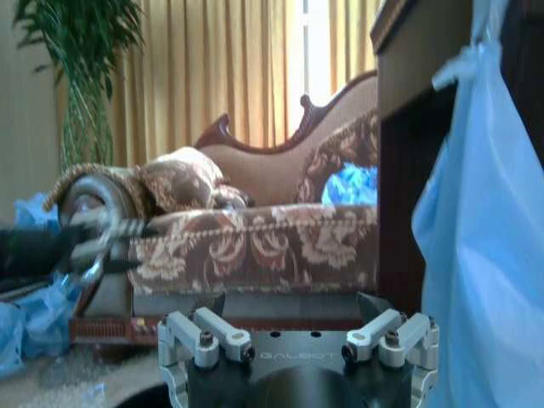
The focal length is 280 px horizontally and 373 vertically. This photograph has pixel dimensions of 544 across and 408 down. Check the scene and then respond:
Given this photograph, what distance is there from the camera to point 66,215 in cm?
106.5

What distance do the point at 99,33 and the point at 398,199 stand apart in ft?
6.823

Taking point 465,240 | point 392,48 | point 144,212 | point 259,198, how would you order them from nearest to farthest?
point 465,240, point 392,48, point 144,212, point 259,198

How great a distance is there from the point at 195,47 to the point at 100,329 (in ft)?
6.708

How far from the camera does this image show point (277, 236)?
974 millimetres

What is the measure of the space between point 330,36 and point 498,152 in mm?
2519

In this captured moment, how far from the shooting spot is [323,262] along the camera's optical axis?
3.116ft

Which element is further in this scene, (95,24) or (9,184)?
(9,184)

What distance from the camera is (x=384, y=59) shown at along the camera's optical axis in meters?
0.602

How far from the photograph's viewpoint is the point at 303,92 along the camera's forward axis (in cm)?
262.1

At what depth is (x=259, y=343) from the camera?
137 millimetres

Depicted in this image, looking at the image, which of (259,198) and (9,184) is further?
(9,184)

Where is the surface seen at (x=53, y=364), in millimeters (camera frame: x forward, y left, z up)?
(1160, 938, -490)

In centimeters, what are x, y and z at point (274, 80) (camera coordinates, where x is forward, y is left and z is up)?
(245.7, -0.3, 86.4)

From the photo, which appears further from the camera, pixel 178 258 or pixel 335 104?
pixel 335 104

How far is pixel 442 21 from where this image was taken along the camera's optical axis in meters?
0.378

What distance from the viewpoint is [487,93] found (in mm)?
230

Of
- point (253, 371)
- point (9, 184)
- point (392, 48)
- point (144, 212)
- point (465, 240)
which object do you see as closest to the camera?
point (253, 371)

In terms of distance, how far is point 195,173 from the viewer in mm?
1283

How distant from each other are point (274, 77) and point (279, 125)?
1.050 ft

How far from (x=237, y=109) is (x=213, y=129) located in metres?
0.660

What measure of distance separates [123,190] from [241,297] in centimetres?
57.0

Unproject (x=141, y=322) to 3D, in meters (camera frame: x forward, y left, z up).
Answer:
(1.095, 0.531, -0.337)
